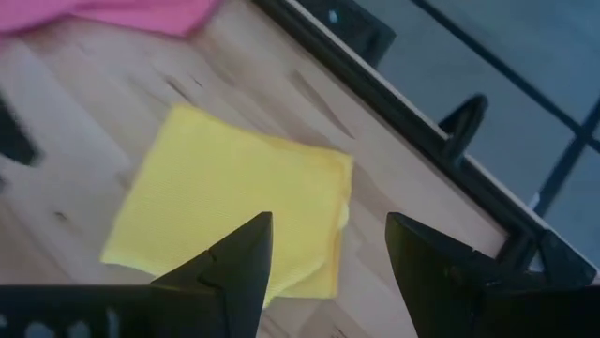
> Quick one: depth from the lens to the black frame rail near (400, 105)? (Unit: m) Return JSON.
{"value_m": 0.334}
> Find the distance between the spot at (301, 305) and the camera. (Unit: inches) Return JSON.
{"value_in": 10.6}
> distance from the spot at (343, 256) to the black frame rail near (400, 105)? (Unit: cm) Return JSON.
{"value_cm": 17.4}
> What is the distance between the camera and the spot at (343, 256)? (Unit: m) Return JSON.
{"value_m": 0.289}
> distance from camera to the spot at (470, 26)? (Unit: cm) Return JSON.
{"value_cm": 162.2}
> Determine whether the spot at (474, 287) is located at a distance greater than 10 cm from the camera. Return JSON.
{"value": false}
